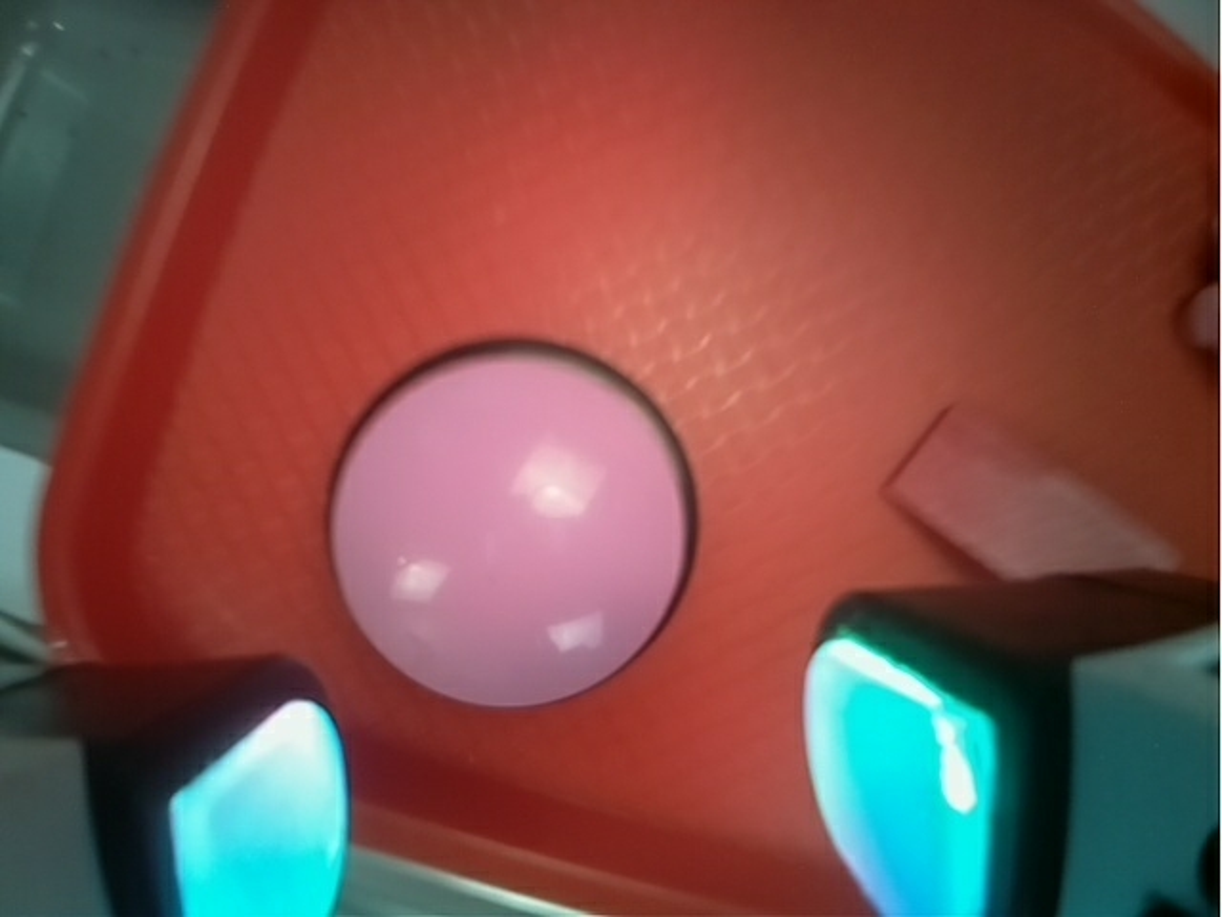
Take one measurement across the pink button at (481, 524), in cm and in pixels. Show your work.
Physical size ~ 7.3 cm
Opposite edges: (329, 524), (694, 524)
Size in pixels = 694 - 329 = 365 px
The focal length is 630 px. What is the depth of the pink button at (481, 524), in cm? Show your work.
Distance from the camera = focal length * physical size / size in pixels = 630 * 7.3 / 365 = 12.6 cm
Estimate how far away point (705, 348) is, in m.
0.160
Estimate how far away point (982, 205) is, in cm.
16.5
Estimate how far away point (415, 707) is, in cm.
15.7
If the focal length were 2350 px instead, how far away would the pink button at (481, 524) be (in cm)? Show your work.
Distance from the camera = focal length * physical size / size in pixels = 2350 * 7.3 / 365 = 47.0 cm
